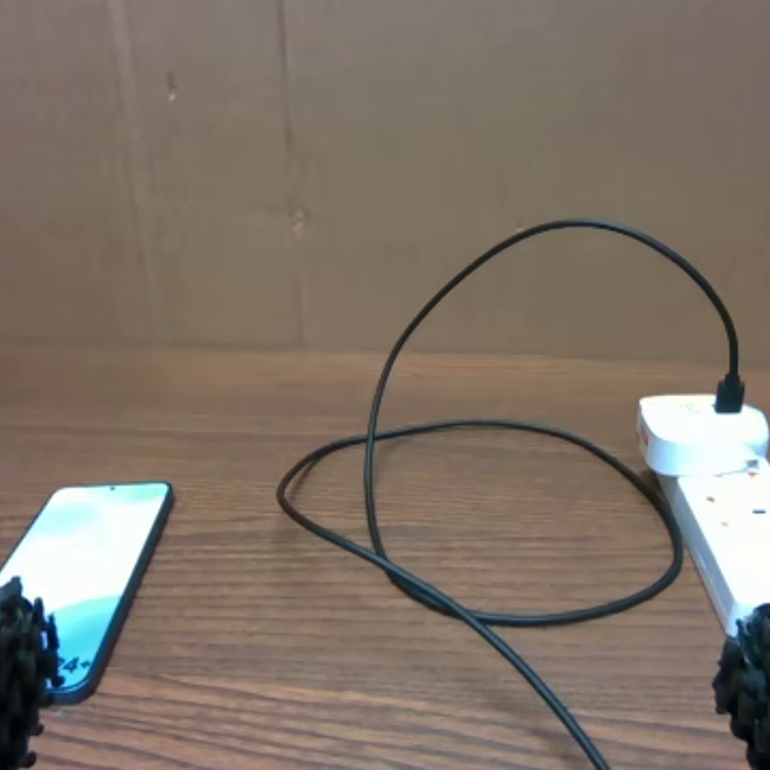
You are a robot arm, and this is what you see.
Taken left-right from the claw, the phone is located 17.9 centimetres left.
